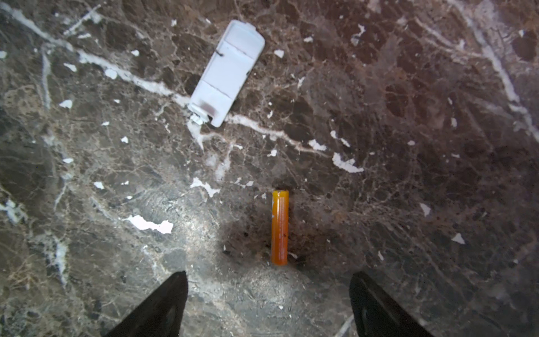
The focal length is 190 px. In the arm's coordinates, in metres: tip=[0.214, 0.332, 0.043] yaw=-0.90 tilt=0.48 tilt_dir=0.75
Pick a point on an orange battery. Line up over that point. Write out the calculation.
Orange battery: at (279, 205)
Where the gripper would land: (267, 256)
Error right in the image: about 0.008 m
Error up in the image: about 0.033 m
Image right, in the arm's axes = (cos(yaw), sin(yaw)) = (cos(-0.90), sin(-0.90)) = (0.622, -0.783)
Image up, in the arm's axes = (-sin(yaw), cos(yaw)) = (0.783, 0.622)
Move = error right * image right + error up * image up = 0.008 * (0.622, -0.783) + 0.033 * (0.783, 0.622) = (0.031, 0.014) m
Target = tip + move = (0.214, 0.332) + (0.031, 0.014) = (0.245, 0.346) m
Distance to move = sqrt(0.031^2 + 0.014^2) = 0.034 m
Lined up before the move (within 0.02 m)? 0.034 >= 0.02, so no
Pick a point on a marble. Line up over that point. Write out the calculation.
Marble: at (407, 82)
Where the gripper would land: (267, 256)
Error right in the image: about 0.090 m
Error up in the image: about 0.106 m
Image right, in the arm's axes = (cos(yaw), sin(yaw)) = (cos(-0.90), sin(-0.90)) = (0.622, -0.783)
Image up, in the arm's axes = (-sin(yaw), cos(yaw)) = (0.783, 0.622)
Move = error right * image right + error up * image up = 0.090 * (0.622, -0.783) + 0.106 * (0.783, 0.622) = (0.139, -0.005) m
Target = tip + move = (0.214, 0.332) + (0.139, -0.005) = (0.353, 0.327) m
Distance to move = sqrt(0.139^2 + (-0.005)^2) = 0.139 m
Lined up before the move (within 0.02 m)? 0.139 >= 0.02, so no
